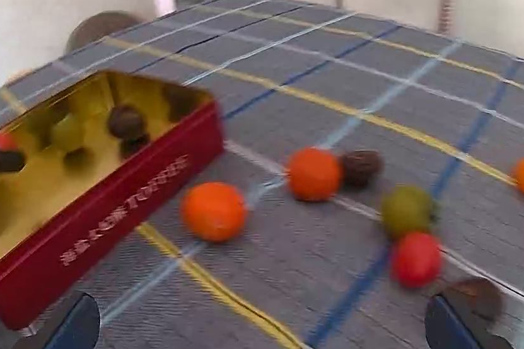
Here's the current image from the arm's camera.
(1) A curtain drawn across the picture starting from the left side would cover which first, the small orange fruit at (314, 170) or the green fruit at (406, 210)?
Solution: the small orange fruit
(2) Dragging the mouse pointer from the small orange fruit at (314, 170) to the green fruit at (406, 210) in this image, which way would it move, left or right?
Solution: right
(3) If a gradient fades the image to black at its bottom edge, which of the red tomato at (416, 261) or the small orange fruit at (314, 170) would be dimmed more?
Solution: the red tomato
